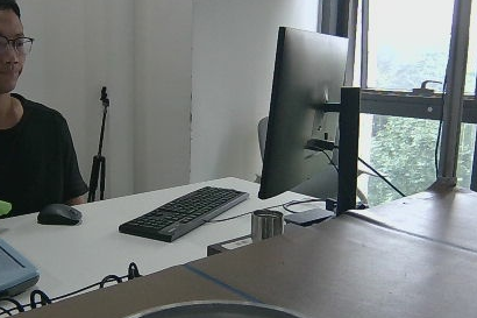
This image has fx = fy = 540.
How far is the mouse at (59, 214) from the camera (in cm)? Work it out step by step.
Actual size ≈ 10.4 cm
Opposite edges: (37, 214), (82, 214)
Size in pixels = 82 - 37 = 45 px
Distance from the camera = focal length · actual size / size in pixels = 540 · 10.4 / 45 = 124.8 cm
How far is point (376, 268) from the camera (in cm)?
77.3
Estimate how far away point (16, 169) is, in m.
1.406
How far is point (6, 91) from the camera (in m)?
1.394
